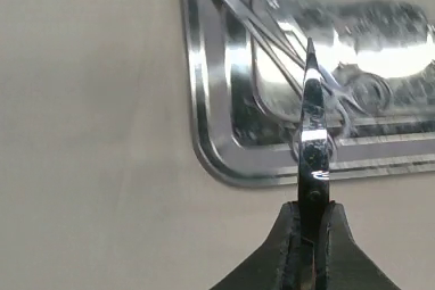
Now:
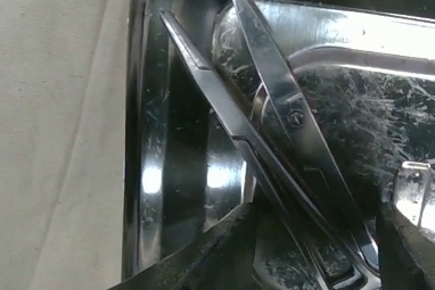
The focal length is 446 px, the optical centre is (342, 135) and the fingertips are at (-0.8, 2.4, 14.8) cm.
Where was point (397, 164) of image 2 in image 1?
[335, 25]
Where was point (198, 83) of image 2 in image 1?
out of view
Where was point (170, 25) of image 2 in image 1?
out of view
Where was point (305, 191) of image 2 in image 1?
[287, 47]
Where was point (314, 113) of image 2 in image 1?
[283, 0]
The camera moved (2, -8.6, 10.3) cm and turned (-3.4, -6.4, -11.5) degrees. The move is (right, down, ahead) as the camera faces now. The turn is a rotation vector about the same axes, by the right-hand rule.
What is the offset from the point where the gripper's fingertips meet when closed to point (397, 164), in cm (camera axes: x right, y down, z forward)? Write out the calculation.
In image 1: (335, 25)
Lens distortion: small
Without the rotation = (335, 25) rotated by (3.4, 6.4, 11.5) degrees = (410, 2)
Disparity in y = 2 - 164 = -162 px
Pixels from centre = 2 - 135 = -133 px
Depth = (focal length * move down - pixels from centre * move ahead) / disparity = (446 * (-8.6) - (-133) * 10.3) / (-162) = (-3835.6 - (-1369.9)) / (-162) = -2465.7 / (-162) = 15.2 cm
Right of the camera = (x - centre x) * depth / focal length = (397 - 342) * 15.2 / 446 = 1.9 cm
Down from the camera = (y - centre y) * depth / focal length = (164 - 135) * 15.2 / 446 = 1.0 cm
Offset = (right, down, depth) - fingertips = (1.9, 1.0, 15.2) - (-0.8, 2.4, 14.8) = (2.7, -1.4, 0.4) cm
Between the fingers? maybe
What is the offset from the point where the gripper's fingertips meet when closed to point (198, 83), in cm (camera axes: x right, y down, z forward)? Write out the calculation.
In image 1: out of view, so can't triangulate
Depth by eye ≈ 13.4 cm
Right of the camera = (x - centre x) * depth / focal length = (198 - 342) * 13.4 / 446 = -4.3 cm
Down from the camera = (y - centre y) * depth / focal length = (83 - 135) * 13.4 / 446 = -1.6 cm
Offset = (right, down, depth) - fingertips = (-4.3, -1.6, 13.4) - (-0.8, 2.4, 14.8) = (-3.5, -4.0, -1.4) cm
Between the fingers? no
